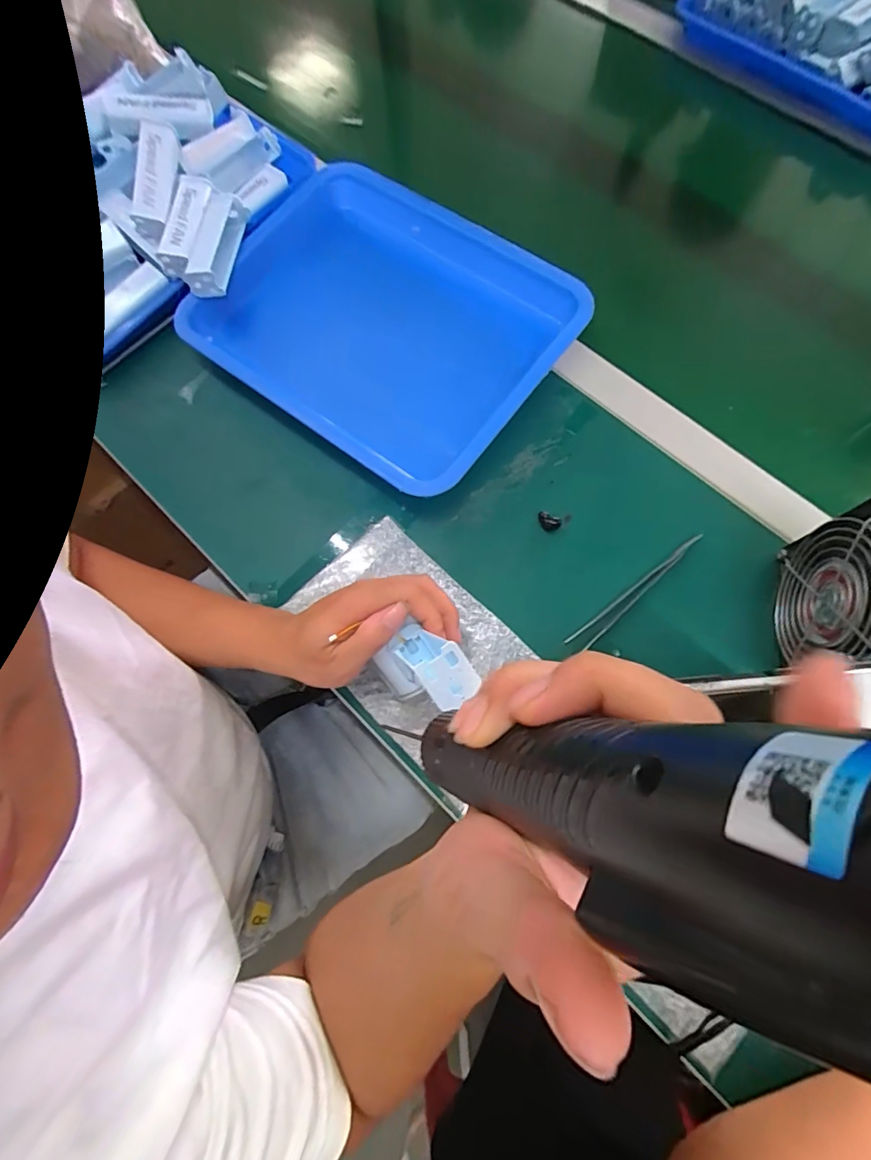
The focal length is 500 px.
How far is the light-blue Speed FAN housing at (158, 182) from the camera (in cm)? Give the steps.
Edges: (161, 124), (149, 239)
Physical size ≈ 11.5 cm
Size in pixels = √((161 − 149)² + (239 − 124)²) = 116 px
Distance = focal length × physical size ÷ size in pixels = 500 × 11.5 ÷ 116 = 49.6 cm
